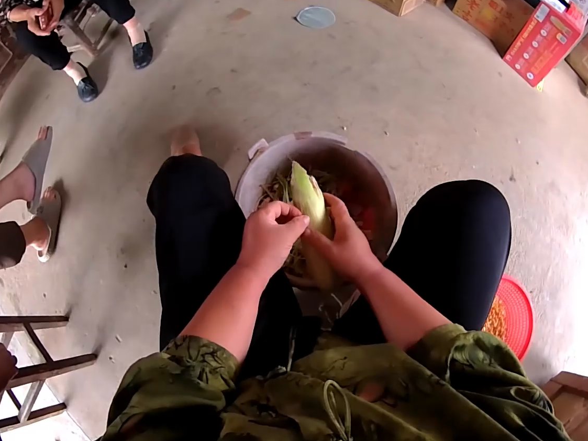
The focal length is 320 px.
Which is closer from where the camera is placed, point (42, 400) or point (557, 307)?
point (42, 400)

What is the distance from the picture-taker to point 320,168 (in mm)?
764

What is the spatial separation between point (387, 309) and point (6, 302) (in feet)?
4.596

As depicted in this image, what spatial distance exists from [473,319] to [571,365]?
971mm

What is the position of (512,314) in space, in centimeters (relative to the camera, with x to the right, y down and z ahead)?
(68.8, 28.4, 81.7)

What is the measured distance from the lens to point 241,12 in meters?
1.192

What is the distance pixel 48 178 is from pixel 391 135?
4.226ft

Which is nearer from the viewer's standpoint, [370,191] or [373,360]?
[373,360]

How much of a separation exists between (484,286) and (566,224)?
95.1 cm

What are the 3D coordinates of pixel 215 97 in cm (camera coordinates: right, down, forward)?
(-27.3, -42.9, 104.2)

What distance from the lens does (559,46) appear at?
0.851m

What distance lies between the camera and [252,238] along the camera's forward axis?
45.0cm

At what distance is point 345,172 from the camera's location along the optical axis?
0.739m

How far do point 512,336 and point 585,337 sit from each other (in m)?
0.566

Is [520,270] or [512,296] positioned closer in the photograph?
[512,296]

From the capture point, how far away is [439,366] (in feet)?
1.007

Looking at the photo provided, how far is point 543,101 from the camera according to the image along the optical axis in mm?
1115

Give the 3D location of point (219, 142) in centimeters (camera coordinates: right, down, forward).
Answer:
(-23.7, -25.1, 100.0)

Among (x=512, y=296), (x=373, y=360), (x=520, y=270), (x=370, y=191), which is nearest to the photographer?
(x=373, y=360)

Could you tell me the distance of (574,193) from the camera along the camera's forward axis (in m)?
1.014

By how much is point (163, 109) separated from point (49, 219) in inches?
22.79

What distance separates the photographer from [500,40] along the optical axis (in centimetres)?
112.4

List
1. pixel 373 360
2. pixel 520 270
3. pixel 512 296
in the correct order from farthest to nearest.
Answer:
pixel 520 270
pixel 512 296
pixel 373 360
